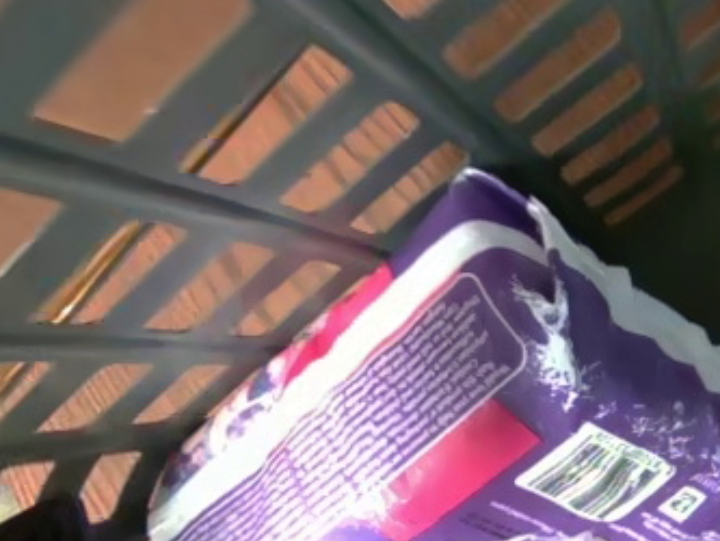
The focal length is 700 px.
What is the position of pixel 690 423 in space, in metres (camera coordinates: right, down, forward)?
(0.067, 0.031, 0.136)

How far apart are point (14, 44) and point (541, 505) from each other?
0.383 ft

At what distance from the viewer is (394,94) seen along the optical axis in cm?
10.9

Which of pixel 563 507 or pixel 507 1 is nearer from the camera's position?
pixel 507 1

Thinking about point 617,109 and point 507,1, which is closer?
point 507,1

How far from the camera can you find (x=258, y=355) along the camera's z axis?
16.8 cm

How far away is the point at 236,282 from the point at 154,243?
0.024 metres

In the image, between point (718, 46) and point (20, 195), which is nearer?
point (20, 195)

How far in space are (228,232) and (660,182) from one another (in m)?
0.144

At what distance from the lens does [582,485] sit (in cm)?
13.4

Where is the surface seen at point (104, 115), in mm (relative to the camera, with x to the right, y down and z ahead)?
(-30, -18, 87)

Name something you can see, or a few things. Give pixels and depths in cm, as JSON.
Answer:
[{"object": "purple packet", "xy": [459, 459], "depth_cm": 13.5}]

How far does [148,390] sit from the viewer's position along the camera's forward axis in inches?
6.06

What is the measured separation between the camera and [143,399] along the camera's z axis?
156 millimetres

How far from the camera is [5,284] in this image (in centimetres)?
10.4

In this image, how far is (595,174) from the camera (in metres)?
0.175

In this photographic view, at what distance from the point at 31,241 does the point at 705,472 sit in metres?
0.130

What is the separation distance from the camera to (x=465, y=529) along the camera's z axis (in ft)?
0.458
